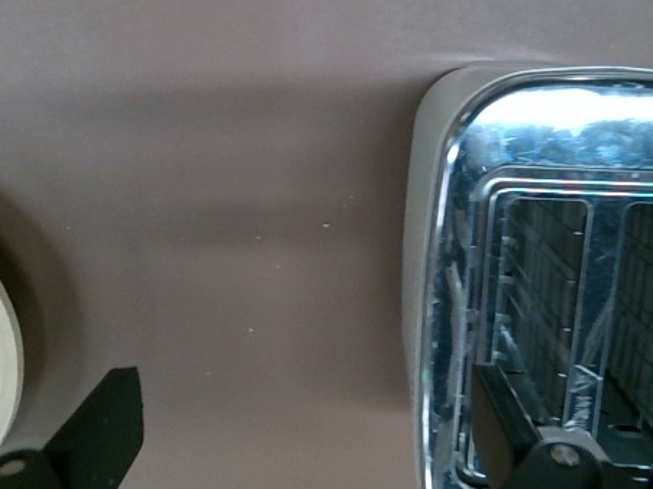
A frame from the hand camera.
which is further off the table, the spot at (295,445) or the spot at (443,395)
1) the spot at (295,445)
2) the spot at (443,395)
2
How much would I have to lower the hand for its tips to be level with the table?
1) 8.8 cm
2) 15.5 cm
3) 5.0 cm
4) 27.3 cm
4
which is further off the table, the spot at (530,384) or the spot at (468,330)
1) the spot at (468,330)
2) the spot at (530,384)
1
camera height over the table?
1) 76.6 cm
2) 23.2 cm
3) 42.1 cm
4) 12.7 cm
3
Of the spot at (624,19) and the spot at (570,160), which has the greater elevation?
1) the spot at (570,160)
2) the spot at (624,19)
1
